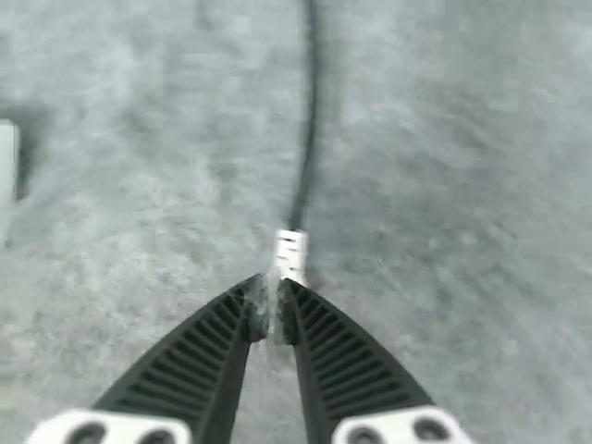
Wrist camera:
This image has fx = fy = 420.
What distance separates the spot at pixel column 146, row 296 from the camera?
That's 16.8 centimetres.

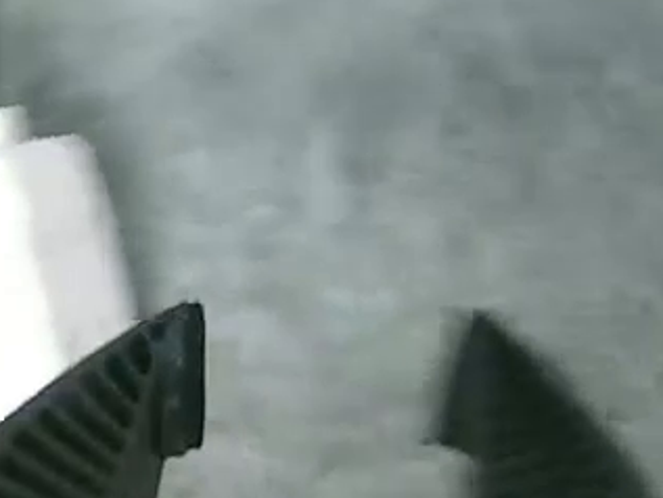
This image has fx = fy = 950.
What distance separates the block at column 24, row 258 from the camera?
That's 17.7 centimetres.

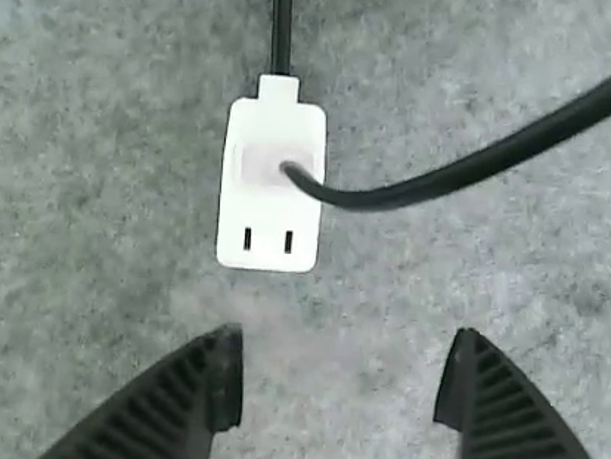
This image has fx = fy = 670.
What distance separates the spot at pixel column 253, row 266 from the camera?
That's 19.7 centimetres.

